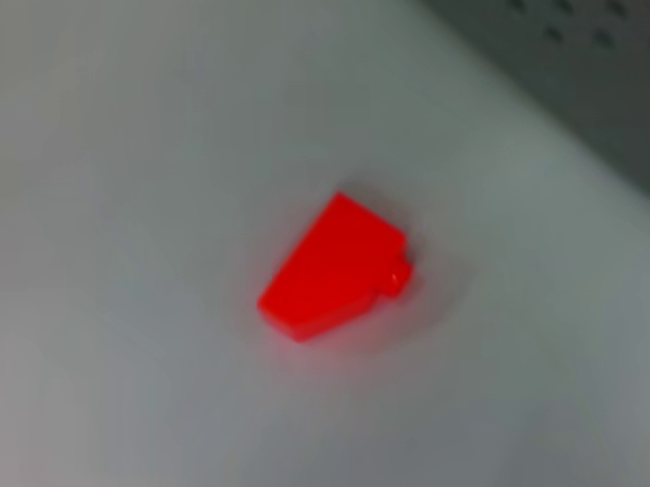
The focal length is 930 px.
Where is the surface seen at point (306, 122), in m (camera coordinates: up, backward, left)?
(0.030, -0.233, 0.005)

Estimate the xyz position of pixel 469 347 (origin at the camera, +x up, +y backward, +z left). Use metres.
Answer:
(-0.024, -0.212, -0.033)

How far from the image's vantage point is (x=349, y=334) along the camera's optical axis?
0.215 metres

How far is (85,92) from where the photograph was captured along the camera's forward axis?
9.43 inches

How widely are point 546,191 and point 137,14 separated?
11.4cm

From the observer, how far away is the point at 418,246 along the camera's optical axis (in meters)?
0.221

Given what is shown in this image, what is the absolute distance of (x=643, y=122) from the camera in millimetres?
185

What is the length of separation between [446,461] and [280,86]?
10.1cm

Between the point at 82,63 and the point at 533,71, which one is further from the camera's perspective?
the point at 82,63

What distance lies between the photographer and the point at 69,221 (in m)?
0.229

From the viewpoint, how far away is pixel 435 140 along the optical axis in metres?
0.229

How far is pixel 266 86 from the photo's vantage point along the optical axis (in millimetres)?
237

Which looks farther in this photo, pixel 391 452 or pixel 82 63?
pixel 82 63

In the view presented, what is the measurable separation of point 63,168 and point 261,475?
0.090 meters

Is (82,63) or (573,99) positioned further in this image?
(82,63)

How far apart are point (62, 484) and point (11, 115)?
0.092 meters

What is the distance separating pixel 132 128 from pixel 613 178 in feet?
0.388

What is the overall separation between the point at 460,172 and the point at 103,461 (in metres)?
0.106

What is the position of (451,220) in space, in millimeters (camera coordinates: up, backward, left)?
(6, -222, -30)

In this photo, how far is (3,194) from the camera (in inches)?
9.16

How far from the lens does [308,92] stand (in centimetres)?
23.6
